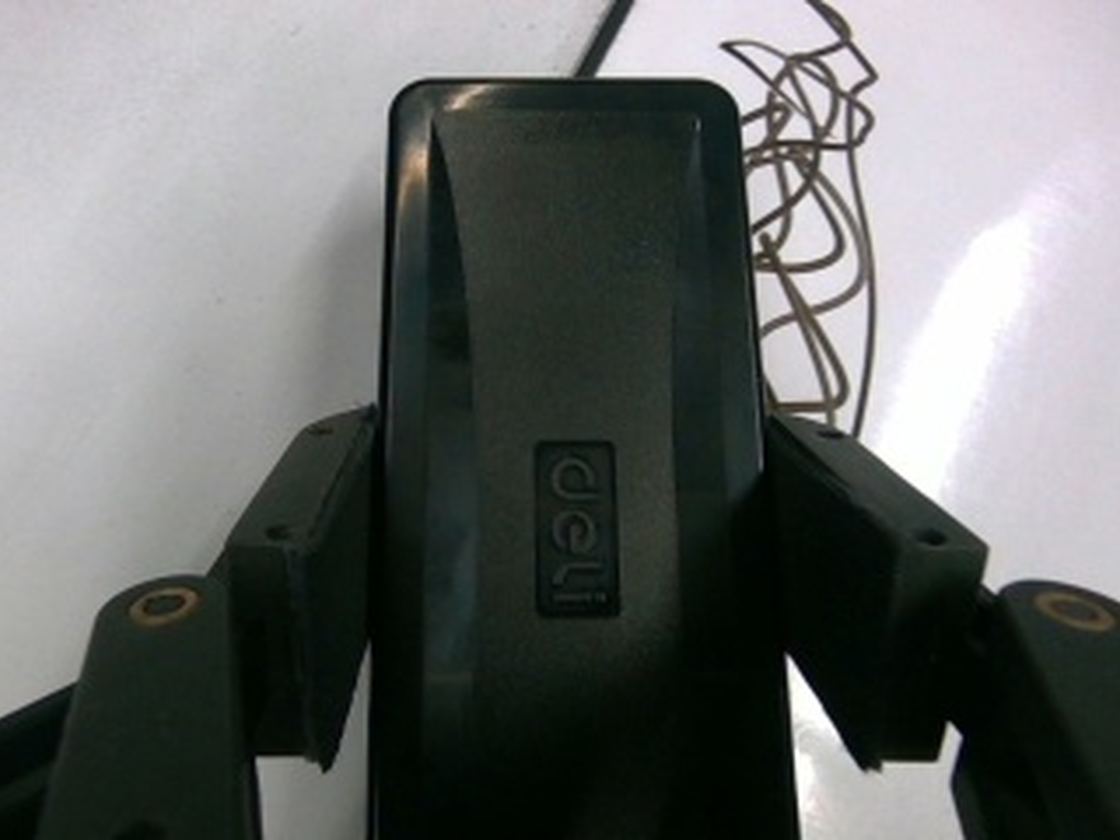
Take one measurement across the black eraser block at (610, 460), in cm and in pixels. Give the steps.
Actual size ≈ 4.1 cm
Opposite edges: (383, 460), (761, 460)
Apparent size = 761 - 383 = 378 px
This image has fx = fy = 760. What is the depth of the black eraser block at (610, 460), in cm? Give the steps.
Distance = focal length × actual size / apparent size = 760 × 4.1 / 378 = 8.2 cm
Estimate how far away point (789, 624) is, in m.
0.080
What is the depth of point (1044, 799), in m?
0.052
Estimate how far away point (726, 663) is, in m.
0.077
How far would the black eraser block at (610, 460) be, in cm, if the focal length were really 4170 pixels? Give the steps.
Distance = focal length × actual size / apparent size = 4170 × 4.1 / 378 = 45.2 cm
